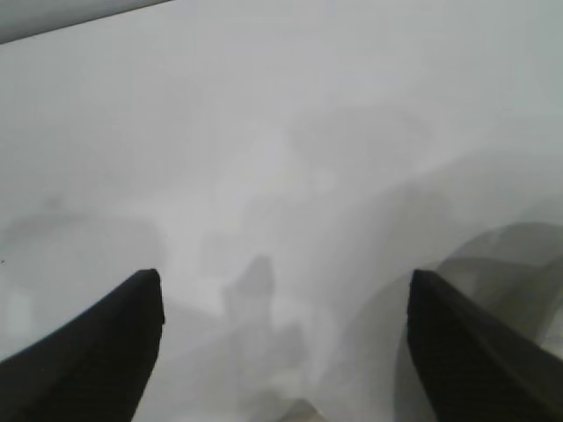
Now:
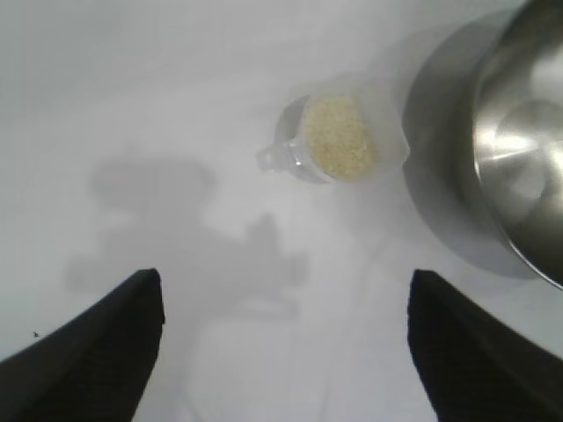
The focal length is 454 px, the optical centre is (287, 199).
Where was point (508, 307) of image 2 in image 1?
out of view
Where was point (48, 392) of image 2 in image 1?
on the gripper
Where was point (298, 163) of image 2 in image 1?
out of view
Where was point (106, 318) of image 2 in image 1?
on the gripper
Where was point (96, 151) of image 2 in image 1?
out of view
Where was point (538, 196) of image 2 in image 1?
out of view
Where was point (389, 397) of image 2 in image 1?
out of view
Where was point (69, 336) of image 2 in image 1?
on the gripper
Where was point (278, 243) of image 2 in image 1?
out of view
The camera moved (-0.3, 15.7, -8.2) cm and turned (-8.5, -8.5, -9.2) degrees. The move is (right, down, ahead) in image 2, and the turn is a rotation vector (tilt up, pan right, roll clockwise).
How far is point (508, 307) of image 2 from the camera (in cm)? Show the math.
Same point in image 1: out of view, so can't triangulate
Estimated depth: about 36.2 cm
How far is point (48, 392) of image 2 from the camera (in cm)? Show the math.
Same point in image 1: it moves with the camera, so can't triangulate
Estimated depth: about 6.8 cm
